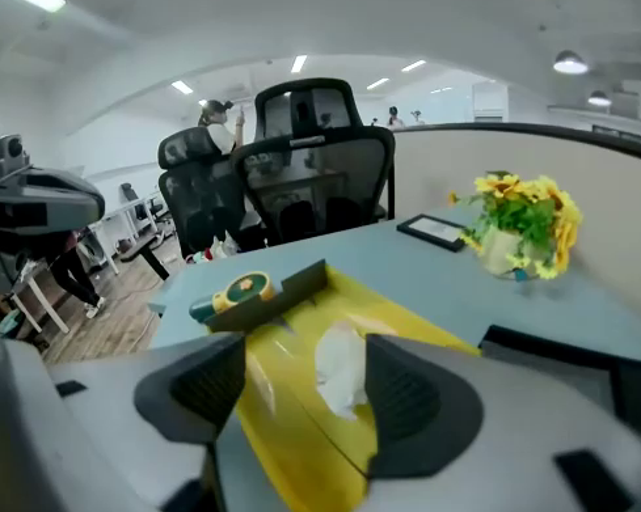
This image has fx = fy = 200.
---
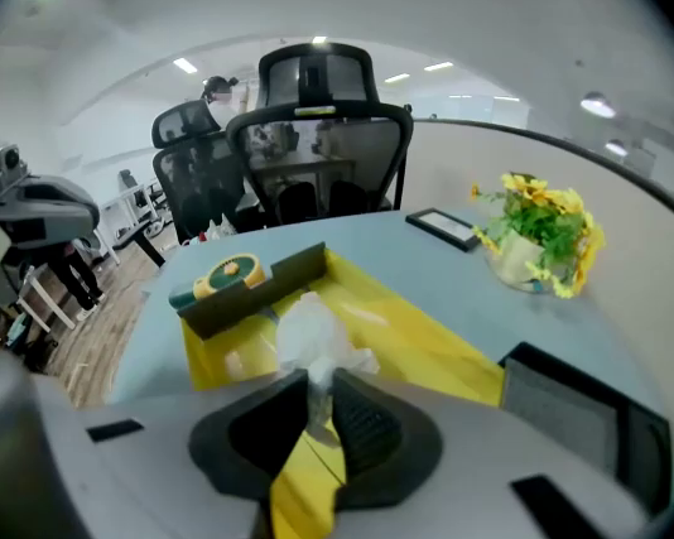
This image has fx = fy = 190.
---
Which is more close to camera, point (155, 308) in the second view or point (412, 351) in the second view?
point (412, 351) in the second view
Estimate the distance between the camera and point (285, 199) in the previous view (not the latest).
approx. 64.8 centimeters
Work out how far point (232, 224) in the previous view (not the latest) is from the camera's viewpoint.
approx. 102.8 centimeters
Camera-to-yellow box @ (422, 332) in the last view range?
approx. 17.4 centimeters
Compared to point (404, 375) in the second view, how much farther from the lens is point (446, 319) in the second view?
approx. 5.4 centimeters
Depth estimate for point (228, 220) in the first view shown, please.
approx. 101.3 centimeters
